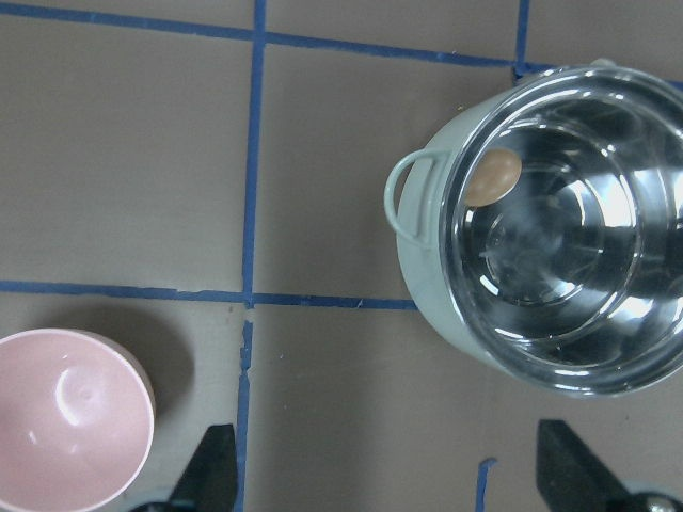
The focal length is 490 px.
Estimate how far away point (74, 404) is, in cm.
43.5
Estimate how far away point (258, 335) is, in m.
0.46
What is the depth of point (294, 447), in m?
0.47
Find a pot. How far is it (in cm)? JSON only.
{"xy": [553, 282], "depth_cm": 44.5}
